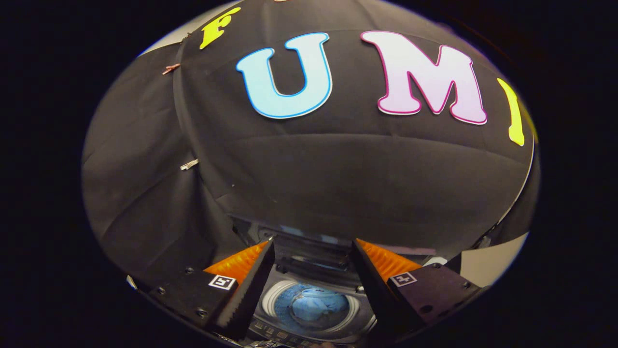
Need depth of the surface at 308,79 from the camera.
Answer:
about 34.2 cm
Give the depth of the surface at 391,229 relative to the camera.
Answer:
about 56.3 cm
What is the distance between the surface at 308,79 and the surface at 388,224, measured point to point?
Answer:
about 62.7 cm
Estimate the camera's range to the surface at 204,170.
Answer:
about 71.5 cm
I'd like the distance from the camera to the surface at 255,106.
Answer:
about 44.3 cm
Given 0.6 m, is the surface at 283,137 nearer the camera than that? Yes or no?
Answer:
yes
